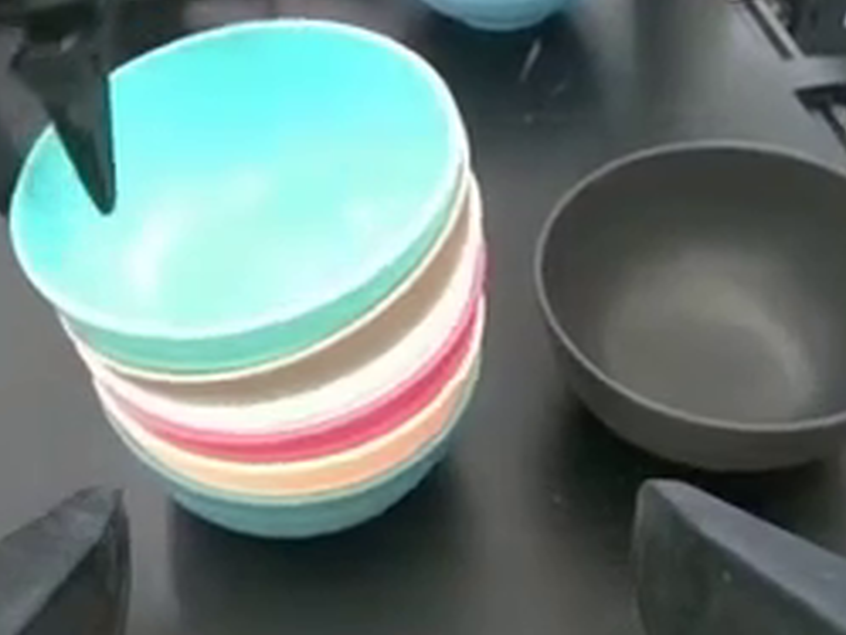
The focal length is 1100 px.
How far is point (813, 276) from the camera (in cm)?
46.2
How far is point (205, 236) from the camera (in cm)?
42.7
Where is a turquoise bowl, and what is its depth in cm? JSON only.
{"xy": [290, 137], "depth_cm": 41.7}
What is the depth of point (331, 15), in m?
0.694
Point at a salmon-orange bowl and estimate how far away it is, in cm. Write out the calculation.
Location: (290, 405)
Edge pixels: (148, 427), (481, 281)
Apparent size = √((481 − 148)² + (427 − 281)²) = 364 px
Physical size ≈ 12.2 cm
Distance = focal length × physical size / apparent size = 1100 × 12.2 / 364 = 36.9 cm
